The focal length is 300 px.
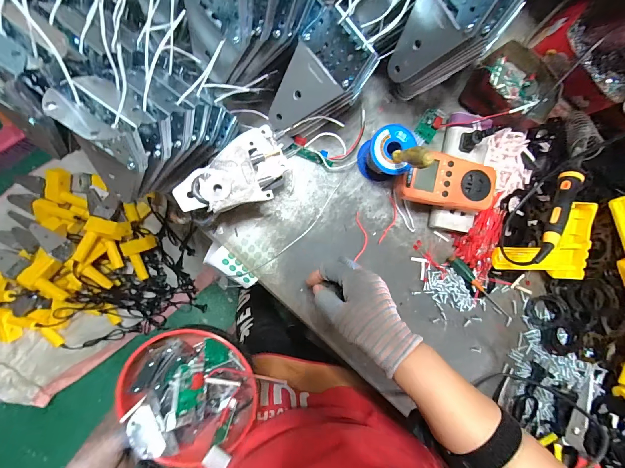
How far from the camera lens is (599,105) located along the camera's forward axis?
41.6 centimetres

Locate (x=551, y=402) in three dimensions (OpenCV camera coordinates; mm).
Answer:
(376, 264, 477)

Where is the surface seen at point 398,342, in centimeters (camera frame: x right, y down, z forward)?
(8.4, 10.7, 29.9)

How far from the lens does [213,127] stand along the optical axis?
0.341 meters

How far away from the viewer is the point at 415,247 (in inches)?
17.97

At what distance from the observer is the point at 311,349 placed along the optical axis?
692 millimetres

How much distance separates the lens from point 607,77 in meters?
0.439

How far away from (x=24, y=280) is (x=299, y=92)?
1.045 metres

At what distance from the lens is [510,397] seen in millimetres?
472

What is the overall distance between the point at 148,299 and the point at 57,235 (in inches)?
13.63

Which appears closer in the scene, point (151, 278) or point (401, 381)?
point (401, 381)

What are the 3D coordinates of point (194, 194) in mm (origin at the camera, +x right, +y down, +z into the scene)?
(-129, -43, 334)

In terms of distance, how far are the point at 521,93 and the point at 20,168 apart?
1.482m

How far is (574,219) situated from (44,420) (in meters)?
1.650

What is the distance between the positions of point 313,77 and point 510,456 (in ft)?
1.329

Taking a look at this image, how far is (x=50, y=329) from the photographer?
1.049 m

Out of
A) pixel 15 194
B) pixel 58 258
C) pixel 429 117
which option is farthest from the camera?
pixel 15 194

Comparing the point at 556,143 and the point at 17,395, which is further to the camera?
the point at 17,395

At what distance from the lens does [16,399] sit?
1.021 meters

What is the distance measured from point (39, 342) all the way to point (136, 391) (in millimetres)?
1058

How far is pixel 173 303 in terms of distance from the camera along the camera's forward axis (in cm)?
113.8

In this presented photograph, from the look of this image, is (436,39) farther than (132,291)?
No

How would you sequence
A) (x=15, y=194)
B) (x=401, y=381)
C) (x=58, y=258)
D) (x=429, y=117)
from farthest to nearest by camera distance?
(x=15, y=194)
(x=58, y=258)
(x=429, y=117)
(x=401, y=381)
